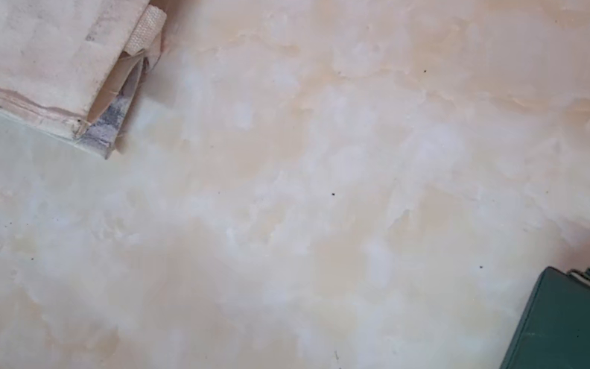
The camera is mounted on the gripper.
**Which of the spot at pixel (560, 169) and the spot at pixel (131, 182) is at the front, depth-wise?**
spot at pixel (560, 169)

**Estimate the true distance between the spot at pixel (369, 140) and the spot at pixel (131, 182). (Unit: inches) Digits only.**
6.8

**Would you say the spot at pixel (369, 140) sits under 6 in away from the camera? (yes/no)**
no

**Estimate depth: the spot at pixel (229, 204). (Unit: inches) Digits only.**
12.6

